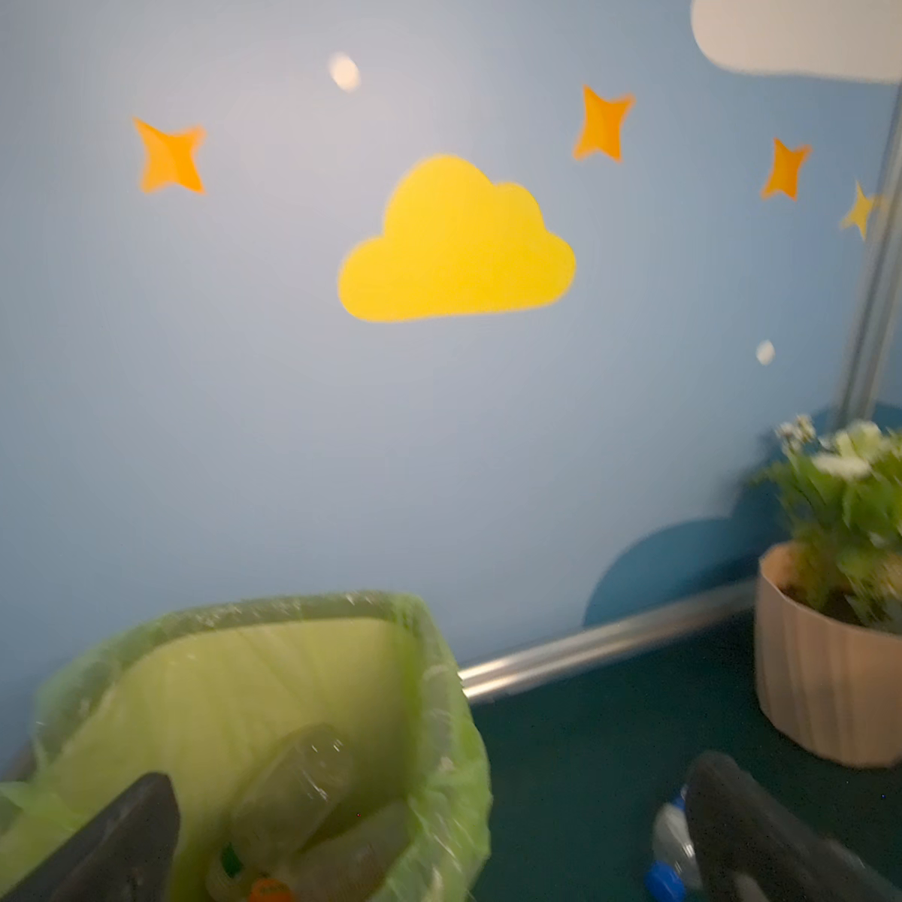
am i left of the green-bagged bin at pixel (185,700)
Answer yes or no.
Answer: No.
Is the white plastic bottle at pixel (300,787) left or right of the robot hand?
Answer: Left.
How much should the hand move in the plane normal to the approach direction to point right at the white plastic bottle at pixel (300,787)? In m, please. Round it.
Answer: Left: 0.10 meters, then down: 0.29 meters.
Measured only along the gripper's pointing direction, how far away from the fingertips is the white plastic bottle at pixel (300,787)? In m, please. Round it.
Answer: 0.21 meters.
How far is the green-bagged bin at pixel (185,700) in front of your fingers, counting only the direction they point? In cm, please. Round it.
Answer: 23 centimeters.
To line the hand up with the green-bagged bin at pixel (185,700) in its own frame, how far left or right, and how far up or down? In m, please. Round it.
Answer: Left: 0.18 meters, then down: 0.22 meters.
